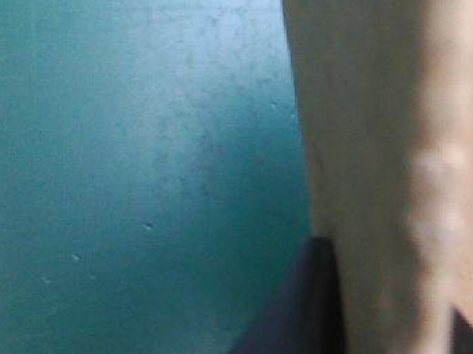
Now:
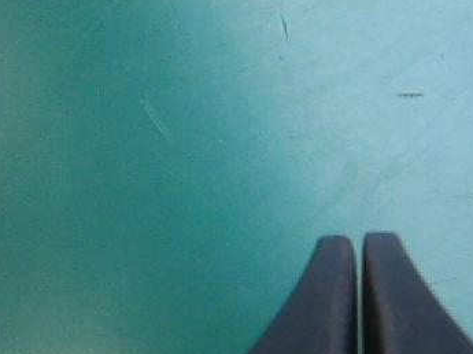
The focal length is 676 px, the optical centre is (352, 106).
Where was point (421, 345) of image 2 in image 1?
on the gripper
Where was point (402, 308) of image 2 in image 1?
on the gripper
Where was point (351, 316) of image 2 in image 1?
on the gripper
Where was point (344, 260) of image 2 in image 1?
on the gripper
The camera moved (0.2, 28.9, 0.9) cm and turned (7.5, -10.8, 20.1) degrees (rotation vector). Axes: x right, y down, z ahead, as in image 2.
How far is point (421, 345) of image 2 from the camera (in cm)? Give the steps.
In image 1: it moves with the camera, so can't triangulate
Estimated depth ≈ 8.1 cm
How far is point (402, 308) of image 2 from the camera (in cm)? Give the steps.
In image 1: it moves with the camera, so can't triangulate
Estimated depth ≈ 9.0 cm
